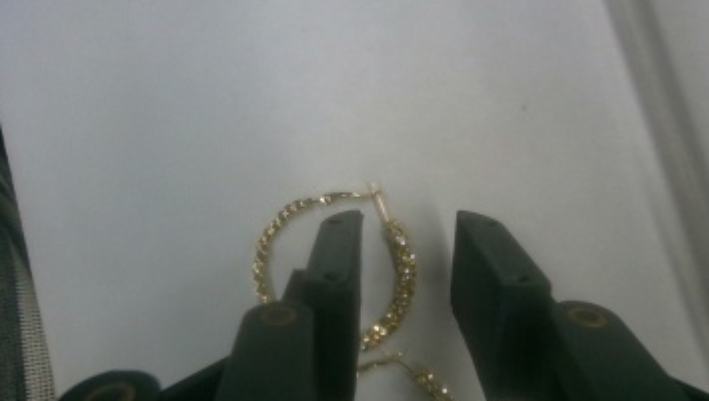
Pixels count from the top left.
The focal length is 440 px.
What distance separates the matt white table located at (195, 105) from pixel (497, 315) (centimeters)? 9.9 centimeters
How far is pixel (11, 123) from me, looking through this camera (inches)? 4.9 inches
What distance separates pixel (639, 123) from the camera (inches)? 4.8 inches
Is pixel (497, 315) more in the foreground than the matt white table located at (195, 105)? yes
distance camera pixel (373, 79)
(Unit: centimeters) 12.5 centimeters
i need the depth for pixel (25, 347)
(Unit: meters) 0.131 meters
